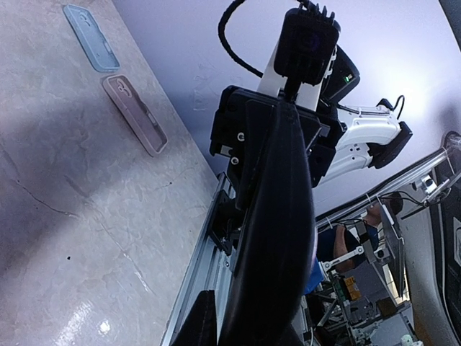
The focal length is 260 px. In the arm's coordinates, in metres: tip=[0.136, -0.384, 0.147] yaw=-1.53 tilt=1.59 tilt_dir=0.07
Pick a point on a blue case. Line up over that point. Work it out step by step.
Blue case: pixel (95, 45)
Where the gripper would land: (60, 340)
Offset right in the image ≈ -0.237 m (measured parallel to the ground, though from here the point appears right of the landing spot)
Offset up in the image ≈ 0.343 m
Image right, in the arm's axes = (cos(yaw), sin(yaw)) = (cos(-1.53), sin(-1.53)) = (0.041, -0.999)
Image up, in the arm's axes = (-sin(yaw), cos(yaw)) = (0.999, 0.041)
Move = offset right × image right + offset up × image up = -0.237 × (0.041, -0.999) + 0.343 × (0.999, 0.041) = (0.333, 0.251) m
Goal = tip + move = (0.136, -0.384) + (0.333, 0.251) = (0.469, -0.133) m
Distance to move = √(0.333² + 0.251²) = 0.417 m
Lined up before moving (within 0.02 m)? 0.417 ≥ 0.02, so no
